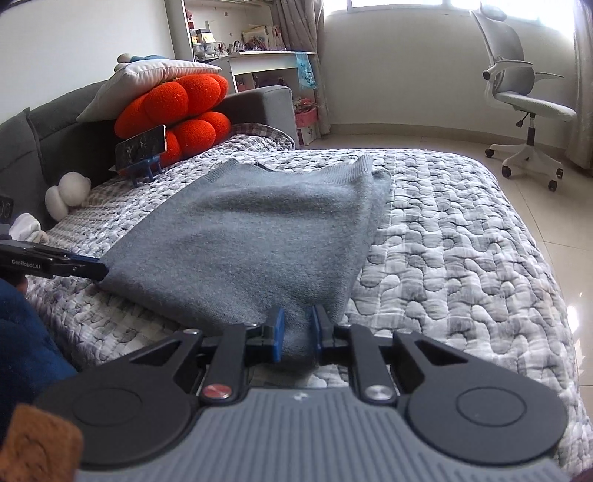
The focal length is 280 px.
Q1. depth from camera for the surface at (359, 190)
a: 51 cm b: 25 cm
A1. b

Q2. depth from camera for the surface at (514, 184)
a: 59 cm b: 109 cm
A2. b

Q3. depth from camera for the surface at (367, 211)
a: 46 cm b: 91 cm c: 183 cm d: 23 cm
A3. d

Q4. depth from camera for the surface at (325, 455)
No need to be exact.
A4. 4 cm.

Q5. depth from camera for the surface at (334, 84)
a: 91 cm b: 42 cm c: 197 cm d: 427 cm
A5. c

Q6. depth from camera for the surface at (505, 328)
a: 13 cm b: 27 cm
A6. a

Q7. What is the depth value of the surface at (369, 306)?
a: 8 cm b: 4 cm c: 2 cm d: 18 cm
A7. d

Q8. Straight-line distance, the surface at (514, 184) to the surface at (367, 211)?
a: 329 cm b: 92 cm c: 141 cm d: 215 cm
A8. c

